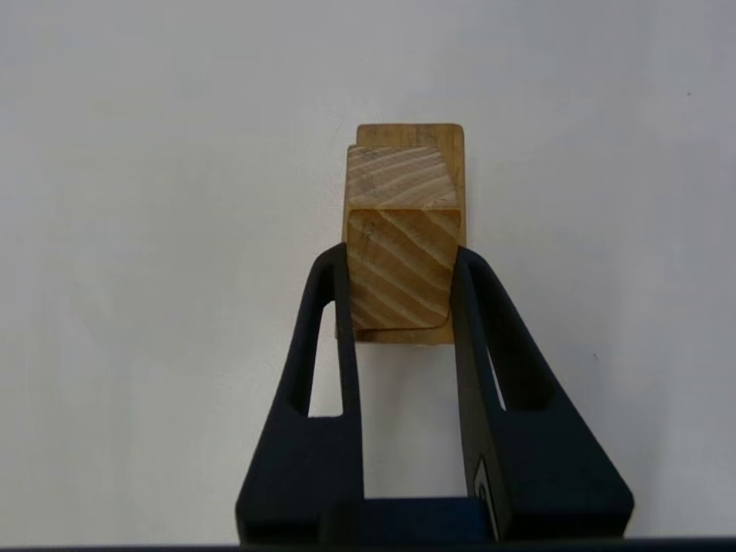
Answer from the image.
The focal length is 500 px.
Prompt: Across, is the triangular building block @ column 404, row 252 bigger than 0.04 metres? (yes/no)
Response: No.

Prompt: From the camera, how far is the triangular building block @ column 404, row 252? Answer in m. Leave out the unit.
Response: 0.116

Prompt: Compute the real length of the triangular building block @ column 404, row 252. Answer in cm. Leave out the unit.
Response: 4.5

